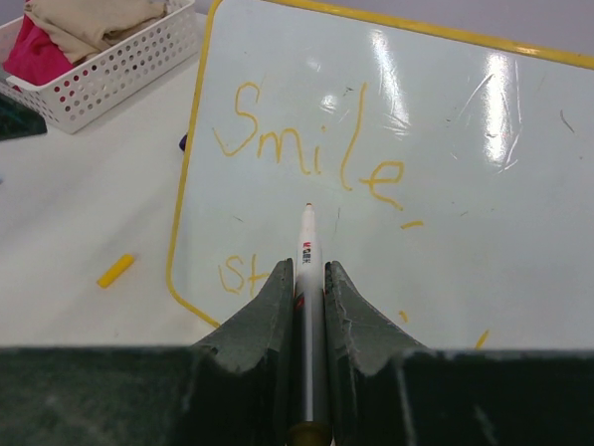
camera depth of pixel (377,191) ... 29.6 centimetres
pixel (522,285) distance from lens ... 26.2 centimetres
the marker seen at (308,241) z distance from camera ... 16.9 centimetres
